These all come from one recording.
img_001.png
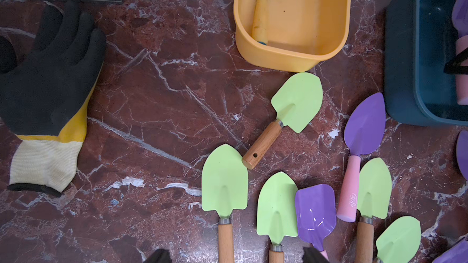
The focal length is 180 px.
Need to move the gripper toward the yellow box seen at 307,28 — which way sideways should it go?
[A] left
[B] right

[B]

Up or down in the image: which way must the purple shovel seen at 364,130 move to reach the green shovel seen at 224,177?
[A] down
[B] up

[A]

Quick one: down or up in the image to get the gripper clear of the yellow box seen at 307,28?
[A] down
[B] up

[A]

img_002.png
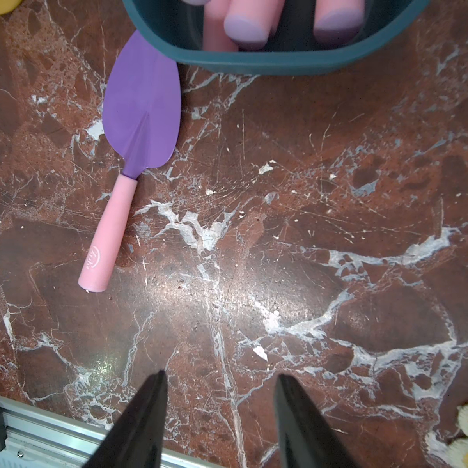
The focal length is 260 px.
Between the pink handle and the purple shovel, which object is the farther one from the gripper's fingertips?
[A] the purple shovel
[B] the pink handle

[A]

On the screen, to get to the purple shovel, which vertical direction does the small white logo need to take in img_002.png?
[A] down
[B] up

[B]

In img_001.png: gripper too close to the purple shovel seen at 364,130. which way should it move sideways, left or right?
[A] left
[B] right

[A]

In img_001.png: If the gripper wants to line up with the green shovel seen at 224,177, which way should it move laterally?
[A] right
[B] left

[B]

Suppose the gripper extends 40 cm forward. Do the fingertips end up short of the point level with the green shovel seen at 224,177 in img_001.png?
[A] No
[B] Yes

[A]

